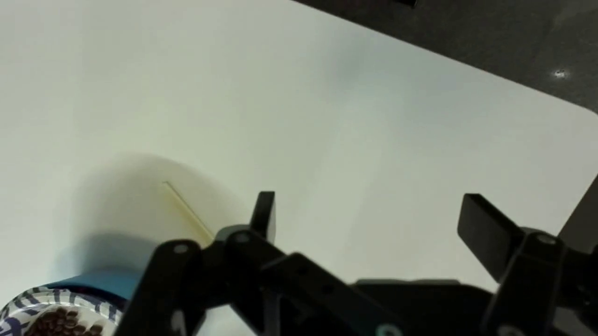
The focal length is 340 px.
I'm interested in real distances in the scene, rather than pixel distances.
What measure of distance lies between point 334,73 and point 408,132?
0.291 feet

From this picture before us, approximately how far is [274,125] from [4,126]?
26.6cm

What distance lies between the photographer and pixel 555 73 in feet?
3.45

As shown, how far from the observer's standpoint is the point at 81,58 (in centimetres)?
31.4

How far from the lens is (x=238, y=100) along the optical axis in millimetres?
320

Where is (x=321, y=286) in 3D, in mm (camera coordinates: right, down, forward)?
(5, 29, 85)

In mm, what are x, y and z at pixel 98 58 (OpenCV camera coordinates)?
(-185, -102, 313)

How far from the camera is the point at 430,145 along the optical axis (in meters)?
0.33

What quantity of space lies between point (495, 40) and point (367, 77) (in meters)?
0.94

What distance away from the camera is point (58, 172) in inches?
13.77

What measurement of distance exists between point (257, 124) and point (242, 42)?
0.244ft

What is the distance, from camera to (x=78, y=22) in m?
0.30

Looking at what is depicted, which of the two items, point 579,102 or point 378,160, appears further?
point 579,102

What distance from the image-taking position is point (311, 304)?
0.08m

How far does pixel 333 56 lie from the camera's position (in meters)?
0.30

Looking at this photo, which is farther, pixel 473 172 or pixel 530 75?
pixel 530 75

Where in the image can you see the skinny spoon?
(190, 216)

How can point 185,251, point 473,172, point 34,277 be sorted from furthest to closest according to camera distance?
point 34,277 > point 473,172 > point 185,251
